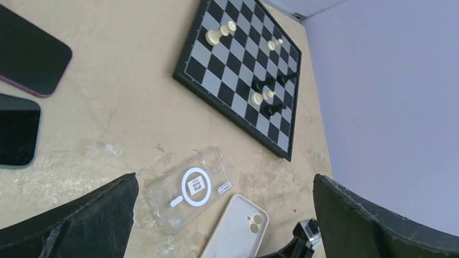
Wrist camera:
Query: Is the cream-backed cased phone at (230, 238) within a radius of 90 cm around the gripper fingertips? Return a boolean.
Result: True
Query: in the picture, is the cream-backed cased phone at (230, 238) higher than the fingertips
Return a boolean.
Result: False
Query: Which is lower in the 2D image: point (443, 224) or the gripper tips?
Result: Point (443, 224)
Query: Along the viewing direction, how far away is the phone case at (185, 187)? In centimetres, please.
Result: 43
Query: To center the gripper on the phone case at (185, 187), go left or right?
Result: left
